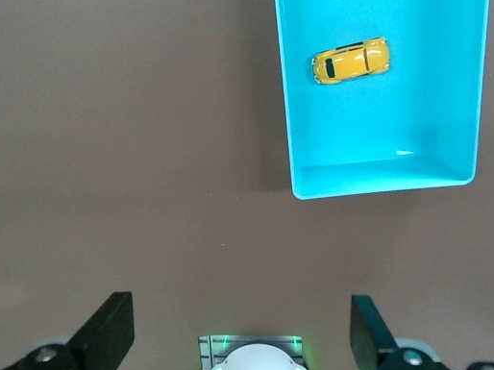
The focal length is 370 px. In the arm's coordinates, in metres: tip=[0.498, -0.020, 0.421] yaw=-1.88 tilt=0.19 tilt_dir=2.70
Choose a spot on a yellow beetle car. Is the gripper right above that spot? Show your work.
Yellow beetle car: at (364, 58)
Spot straight below the gripper: (266, 123)
Error right in the image ≈ 0.135 m
Error up in the image ≈ 0.097 m
Image right, in the arm's axes = (cos(yaw), sin(yaw)) = (cos(-1.88), sin(-1.88)) = (-0.304, -0.953)
Image up, in the arm's axes = (-sin(yaw), cos(yaw)) = (0.953, -0.304)
Move = error right × image right + error up × image up = 0.135 × (-0.304, -0.953) + 0.097 × (0.953, -0.304) = (0.051, -0.158) m
Goal = tip + move = (0.498, -0.020) + (0.051, -0.158) = (0.549, -0.178) m
Distance to move = √(0.051² + (-0.158)²) = 0.166 m
Lined up (within 0.02 m)? 0.166 ≥ 0.02, so no
